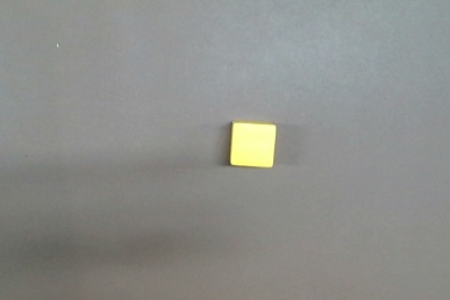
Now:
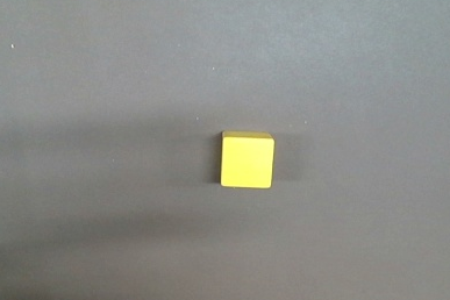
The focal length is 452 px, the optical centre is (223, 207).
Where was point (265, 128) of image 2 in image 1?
[269, 118]
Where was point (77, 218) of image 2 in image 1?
[104, 194]
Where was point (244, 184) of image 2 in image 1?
[250, 163]
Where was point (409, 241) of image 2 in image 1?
[393, 220]
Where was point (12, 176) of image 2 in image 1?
[50, 156]
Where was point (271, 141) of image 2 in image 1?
[273, 127]
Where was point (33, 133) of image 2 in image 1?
[70, 119]
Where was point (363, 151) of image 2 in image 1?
[352, 140]
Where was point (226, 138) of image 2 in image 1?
[235, 124]
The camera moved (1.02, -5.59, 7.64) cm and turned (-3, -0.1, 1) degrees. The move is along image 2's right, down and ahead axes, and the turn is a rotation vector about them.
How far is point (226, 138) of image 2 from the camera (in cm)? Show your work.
Same point in image 1: (235, 124)
Lens distortion: small
Corrected for the turn = (235, 124) rotated by (3, 0.1, -1) degrees = (234, 99)
Disparity in y = 99 - 138 = -39 px
Pixels from centre = 99 - 207 = -108 px
Depth = (focal length * move down - pixels from centre * move ahead) / disparity = (452 * (-5.59) - (-108) * 7.64) / (-39) = (-2526.68 - (-825.12)) / (-39) = -1701.56 / (-39) = 43.6 cm
